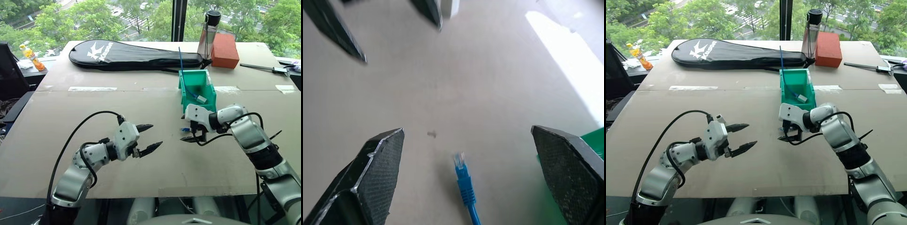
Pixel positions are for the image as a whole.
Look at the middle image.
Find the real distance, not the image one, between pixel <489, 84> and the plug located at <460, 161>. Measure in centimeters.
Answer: 9.4 cm
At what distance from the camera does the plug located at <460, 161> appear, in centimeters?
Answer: 16.3 cm
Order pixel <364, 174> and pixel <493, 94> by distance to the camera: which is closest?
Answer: pixel <364, 174>
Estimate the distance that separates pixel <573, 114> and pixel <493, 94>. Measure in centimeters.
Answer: 9.0 cm
